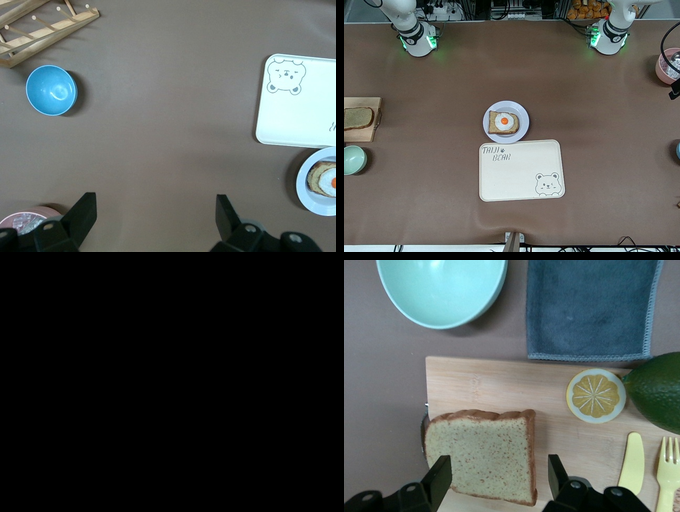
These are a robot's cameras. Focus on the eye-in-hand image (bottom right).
quick check: the lemon slice at pixel <596, 396> left or right of the tool tip Answer: Right
Tool tip moves 6.9 centimetres along its heading. Still short of the yellow fork at pixel <668, 470> afterwards? Yes or no? Answer: No
how to center the jaws on the yellow fork at pixel <668, 470>? left or right, up or down, how much
Answer in centimetres. Answer: 16.8 centimetres right, 2.9 centimetres down
Using the camera on my hand, how far up or down is the lemon slice at pixel <596, 396> from where I point, in centimetres? Answer: 4.4 centimetres up
Would a 11 centimetres advance of the TCP along its approach vector fall short of the lemon slice at pixel <596, 396>? Yes or no? Answer: No
